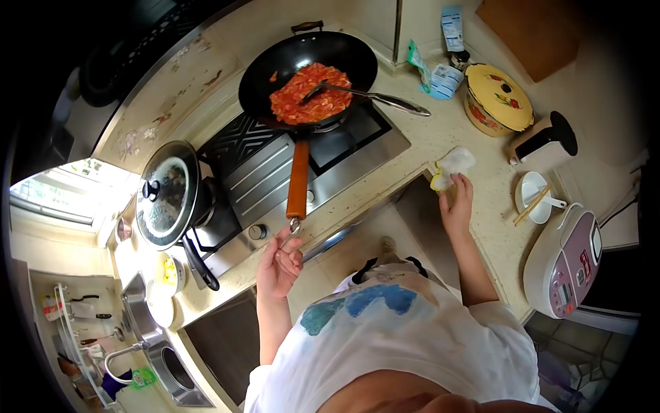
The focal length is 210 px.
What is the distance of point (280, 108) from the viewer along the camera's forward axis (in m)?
0.49

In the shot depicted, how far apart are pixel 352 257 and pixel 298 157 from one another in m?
1.00

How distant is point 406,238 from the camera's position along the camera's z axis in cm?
132.0

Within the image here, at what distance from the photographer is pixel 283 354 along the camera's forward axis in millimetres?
259

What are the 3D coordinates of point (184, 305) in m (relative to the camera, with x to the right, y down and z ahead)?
(-0.524, 0.326, 0.558)

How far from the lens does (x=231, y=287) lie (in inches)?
21.41

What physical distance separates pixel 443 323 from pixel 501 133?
2.032ft

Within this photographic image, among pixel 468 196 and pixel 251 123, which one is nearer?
pixel 468 196

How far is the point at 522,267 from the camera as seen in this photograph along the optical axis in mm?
429

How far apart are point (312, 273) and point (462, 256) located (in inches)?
36.85

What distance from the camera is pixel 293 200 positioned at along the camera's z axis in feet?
1.05

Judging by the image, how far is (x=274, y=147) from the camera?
22.98 inches

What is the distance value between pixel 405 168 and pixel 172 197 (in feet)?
2.05

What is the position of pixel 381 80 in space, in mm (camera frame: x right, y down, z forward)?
(150, -415, 555)

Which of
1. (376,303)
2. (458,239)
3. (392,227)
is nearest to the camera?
(376,303)

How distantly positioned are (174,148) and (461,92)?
911mm

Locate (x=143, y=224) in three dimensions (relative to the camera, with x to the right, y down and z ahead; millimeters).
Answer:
(-535, 30, 415)

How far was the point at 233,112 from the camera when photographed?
64.1 cm

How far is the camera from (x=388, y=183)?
1.716ft

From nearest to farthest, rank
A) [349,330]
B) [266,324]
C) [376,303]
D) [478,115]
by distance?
[349,330] → [376,303] → [266,324] → [478,115]

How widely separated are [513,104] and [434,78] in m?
0.29

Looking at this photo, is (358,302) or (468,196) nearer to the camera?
(358,302)

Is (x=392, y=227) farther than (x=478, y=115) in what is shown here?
Yes
